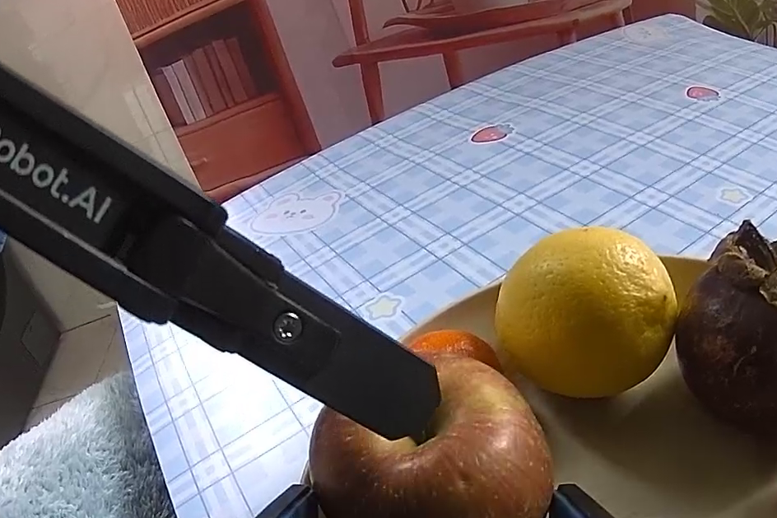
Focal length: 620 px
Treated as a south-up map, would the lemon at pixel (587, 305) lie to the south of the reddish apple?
yes
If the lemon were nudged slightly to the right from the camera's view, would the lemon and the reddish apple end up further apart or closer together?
further apart
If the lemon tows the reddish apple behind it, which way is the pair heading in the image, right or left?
right
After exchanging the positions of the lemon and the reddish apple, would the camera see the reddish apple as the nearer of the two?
no
